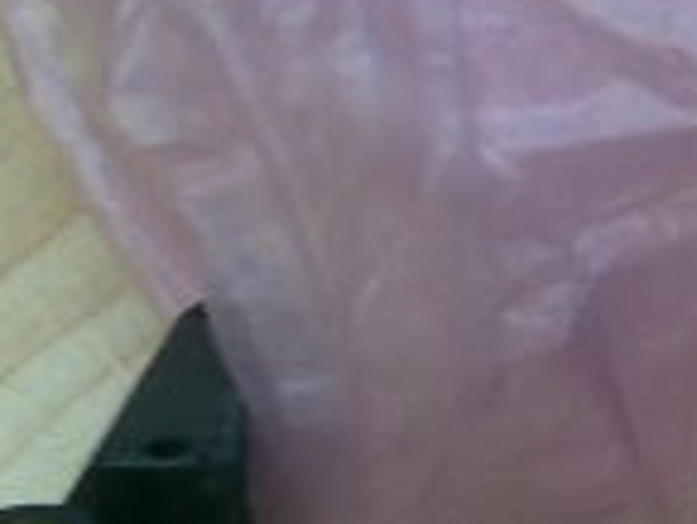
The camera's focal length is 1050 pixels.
Next: the surface at (194,358) or the surface at (564,213), which is closer to the camera? Answer in a sentence. Answer: Between the surface at (194,358) and the surface at (564,213), the one closer to the camera is the surface at (194,358).
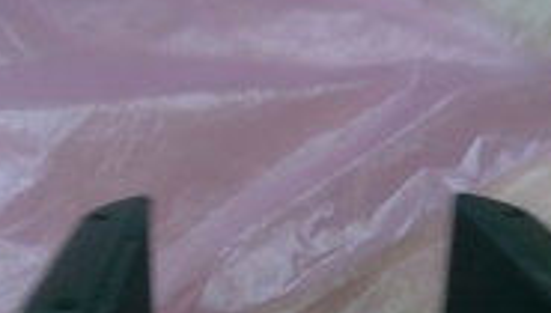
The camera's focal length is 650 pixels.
Next: the surface at (37,236) or the surface at (349,70), which is closer to the camera? Answer in a sentence. Answer: Between the surface at (37,236) and the surface at (349,70), the one closer to the camera is the surface at (37,236).
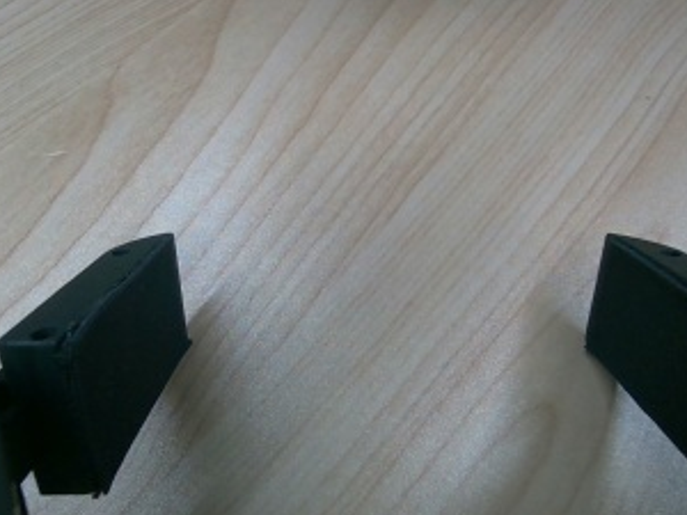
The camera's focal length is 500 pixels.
Next: the surface at (172,165) or the surface at (230,397), which is closer to the camera? Answer in a sentence. Answer: Between the surface at (172,165) and the surface at (230,397), the one closer to the camera is the surface at (230,397).
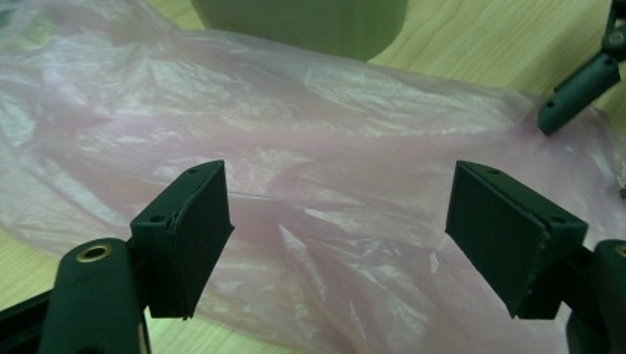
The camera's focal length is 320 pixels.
Next: the surface at (213,73) or the surface at (374,99), which is closer to the camera? Answer in a sentence. Answer: Between the surface at (213,73) and the surface at (374,99), the one closer to the camera is the surface at (374,99).
